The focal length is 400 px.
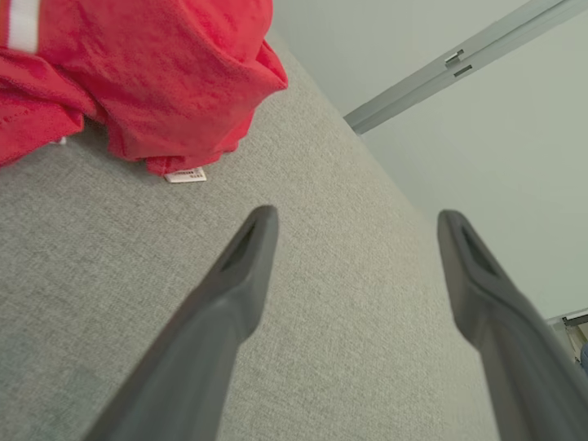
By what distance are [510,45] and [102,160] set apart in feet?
2.205

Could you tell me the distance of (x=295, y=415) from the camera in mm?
217

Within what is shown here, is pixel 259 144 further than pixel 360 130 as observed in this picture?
No

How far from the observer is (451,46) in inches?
24.72

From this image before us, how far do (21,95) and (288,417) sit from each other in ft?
0.607

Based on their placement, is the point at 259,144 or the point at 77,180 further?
the point at 259,144

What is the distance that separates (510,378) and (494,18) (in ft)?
2.252

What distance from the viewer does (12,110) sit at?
138mm

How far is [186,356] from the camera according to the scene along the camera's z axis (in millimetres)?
70

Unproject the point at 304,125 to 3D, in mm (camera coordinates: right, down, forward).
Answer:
(9, -84, 349)

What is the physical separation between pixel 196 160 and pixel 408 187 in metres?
0.729

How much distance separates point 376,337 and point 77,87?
242 millimetres

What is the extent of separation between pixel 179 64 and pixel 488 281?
130 mm

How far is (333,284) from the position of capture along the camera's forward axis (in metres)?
0.281

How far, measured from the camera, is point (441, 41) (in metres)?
0.624

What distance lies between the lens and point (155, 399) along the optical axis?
0.064m

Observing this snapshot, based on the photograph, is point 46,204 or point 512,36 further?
point 512,36

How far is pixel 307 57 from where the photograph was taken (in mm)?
674

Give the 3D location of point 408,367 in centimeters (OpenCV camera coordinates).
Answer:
(9.2, 11.8, 31.6)

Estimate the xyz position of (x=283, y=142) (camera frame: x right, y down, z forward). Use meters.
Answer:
(-0.008, -0.060, 0.307)

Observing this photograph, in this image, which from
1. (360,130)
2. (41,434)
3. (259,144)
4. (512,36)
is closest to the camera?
(41,434)

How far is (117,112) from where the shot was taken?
6.40 inches

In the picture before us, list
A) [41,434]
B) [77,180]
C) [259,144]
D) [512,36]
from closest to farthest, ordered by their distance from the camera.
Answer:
1. [41,434]
2. [77,180]
3. [259,144]
4. [512,36]
